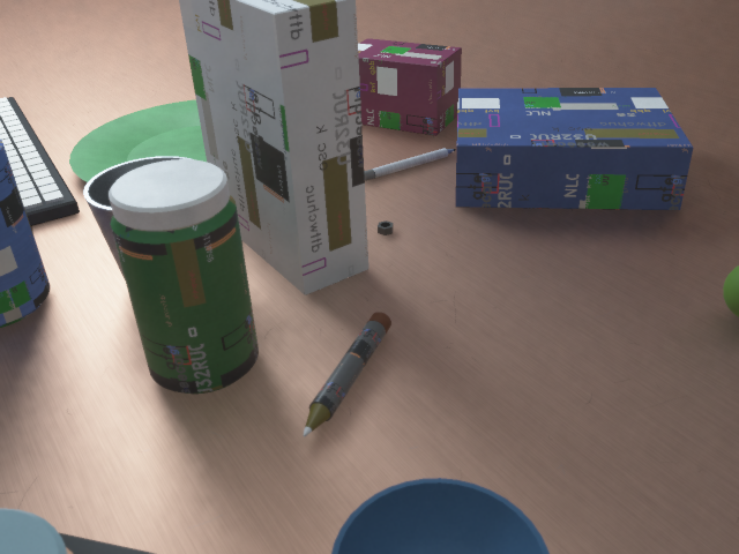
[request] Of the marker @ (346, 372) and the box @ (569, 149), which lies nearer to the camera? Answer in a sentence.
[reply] Between the marker @ (346, 372) and the box @ (569, 149), the one closer to the camera is the marker.
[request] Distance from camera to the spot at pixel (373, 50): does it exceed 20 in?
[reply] Yes.
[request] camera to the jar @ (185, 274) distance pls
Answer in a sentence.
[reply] Relative to the camera, the jar @ (185, 274) sits at a depth of 16.7 in.
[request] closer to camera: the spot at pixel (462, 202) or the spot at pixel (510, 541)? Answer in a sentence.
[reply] Of the spot at pixel (462, 202) and the spot at pixel (510, 541), the one in front from the camera's view is the spot at pixel (510, 541).
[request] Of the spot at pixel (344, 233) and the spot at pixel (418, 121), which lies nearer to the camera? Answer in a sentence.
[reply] Between the spot at pixel (344, 233) and the spot at pixel (418, 121), the one closer to the camera is the spot at pixel (344, 233).
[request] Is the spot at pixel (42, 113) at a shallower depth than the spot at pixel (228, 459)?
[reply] No.
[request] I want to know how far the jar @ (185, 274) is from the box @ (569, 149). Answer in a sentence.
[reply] In the real scene, the jar @ (185, 274) and the box @ (569, 149) are separated by 14.4 in, point to point.
